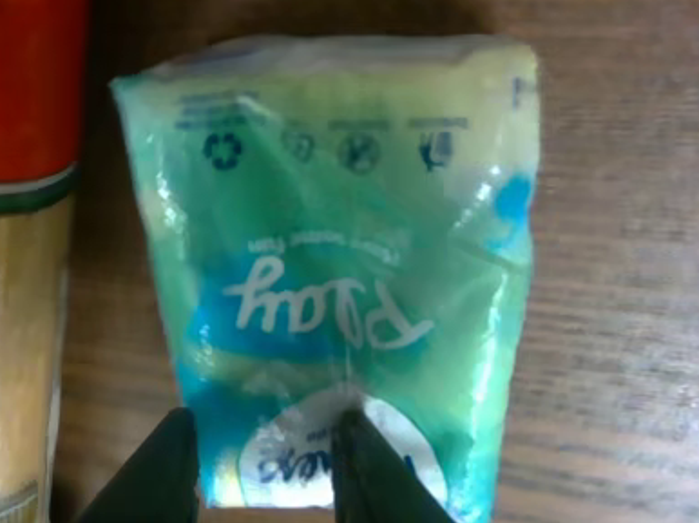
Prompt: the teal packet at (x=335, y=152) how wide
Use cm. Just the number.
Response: 5.0

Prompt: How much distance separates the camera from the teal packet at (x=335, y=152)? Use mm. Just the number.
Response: 72

